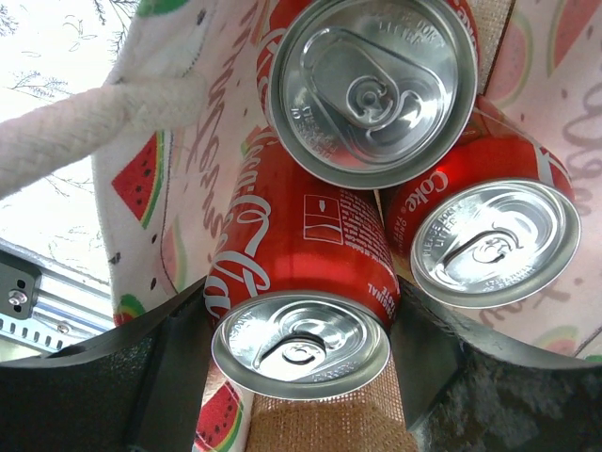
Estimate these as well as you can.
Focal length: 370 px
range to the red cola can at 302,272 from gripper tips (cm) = 5.0
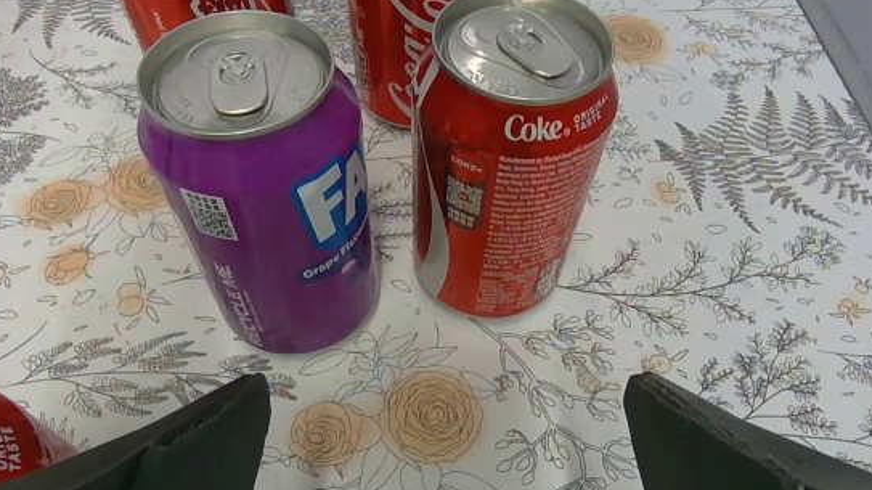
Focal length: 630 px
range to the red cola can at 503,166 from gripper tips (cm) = 7.2
